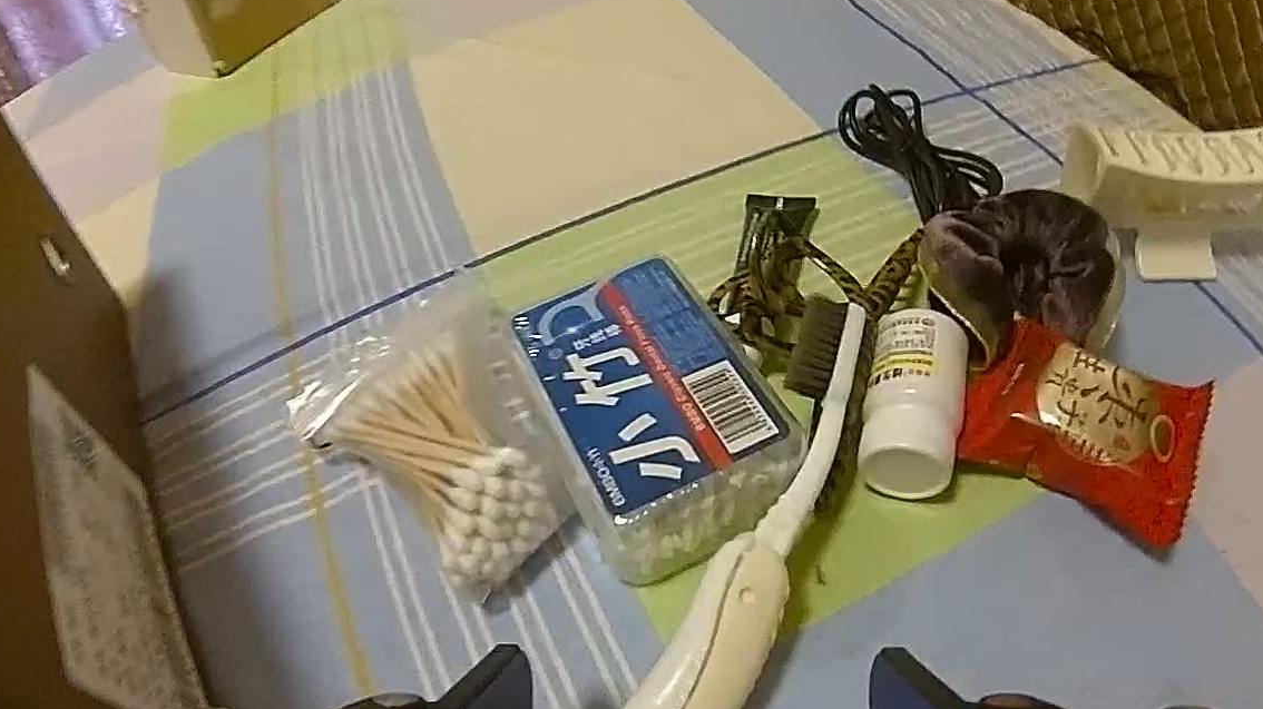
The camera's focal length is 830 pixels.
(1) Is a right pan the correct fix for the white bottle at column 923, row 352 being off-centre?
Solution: Yes.
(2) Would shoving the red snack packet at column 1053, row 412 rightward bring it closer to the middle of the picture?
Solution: No.
